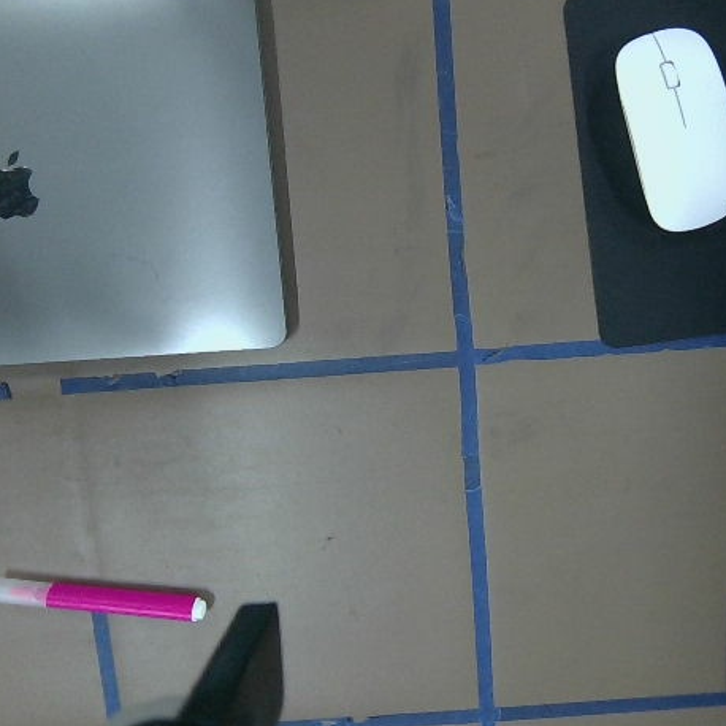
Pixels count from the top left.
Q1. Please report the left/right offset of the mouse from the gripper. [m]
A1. 0.116 m right

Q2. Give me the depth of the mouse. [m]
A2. About 0.406 m

